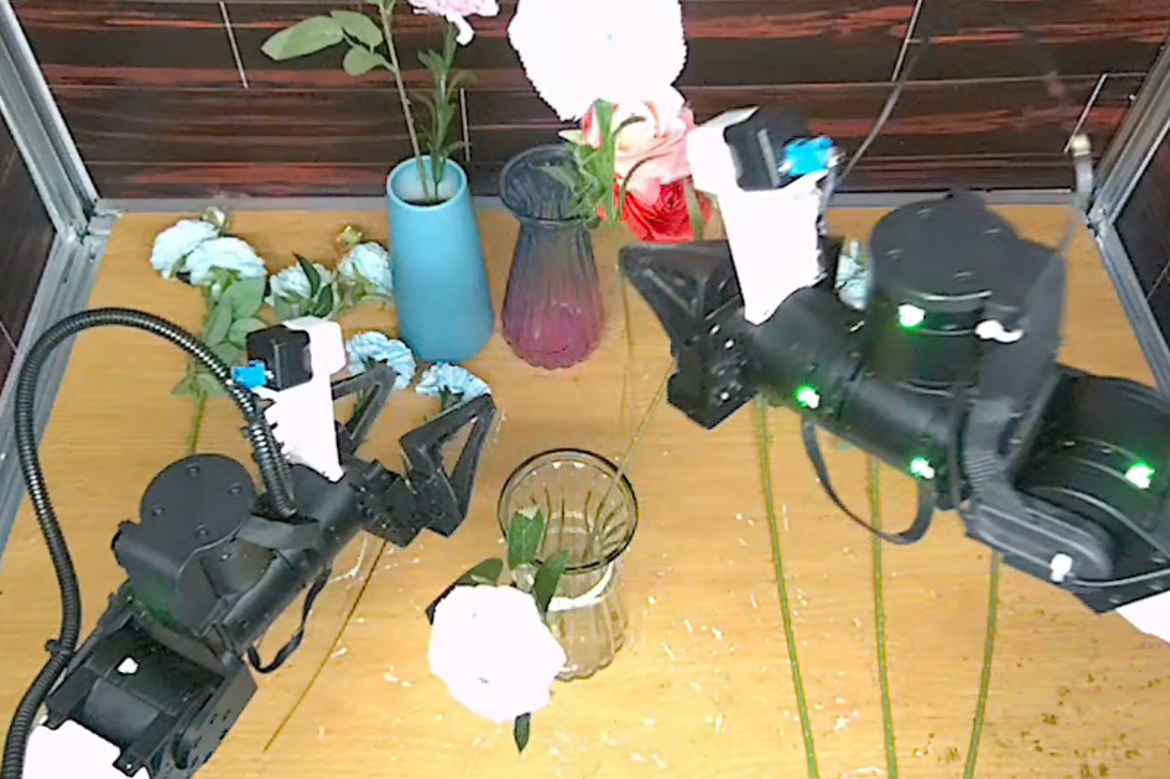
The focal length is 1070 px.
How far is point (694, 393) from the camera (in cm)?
50.7
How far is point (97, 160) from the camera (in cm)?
120.9
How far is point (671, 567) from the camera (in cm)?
95.3
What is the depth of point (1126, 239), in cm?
124.4
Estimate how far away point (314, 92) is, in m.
1.13
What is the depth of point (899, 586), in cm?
93.5
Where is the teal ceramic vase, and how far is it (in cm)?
(441, 293), 100.4 cm
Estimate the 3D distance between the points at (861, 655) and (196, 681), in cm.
57.6
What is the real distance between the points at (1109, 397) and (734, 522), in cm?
56.3
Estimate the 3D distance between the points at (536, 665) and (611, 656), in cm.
41.5
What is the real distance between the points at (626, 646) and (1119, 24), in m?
0.78
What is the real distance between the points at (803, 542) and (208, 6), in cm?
75.8
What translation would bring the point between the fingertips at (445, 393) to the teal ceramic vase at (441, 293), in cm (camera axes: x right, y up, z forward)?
-2.9, 6.9, 29.4
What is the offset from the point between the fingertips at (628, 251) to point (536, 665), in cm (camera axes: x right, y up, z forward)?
-5.0, -19.2, -9.4
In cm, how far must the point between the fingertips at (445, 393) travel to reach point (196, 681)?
23.7
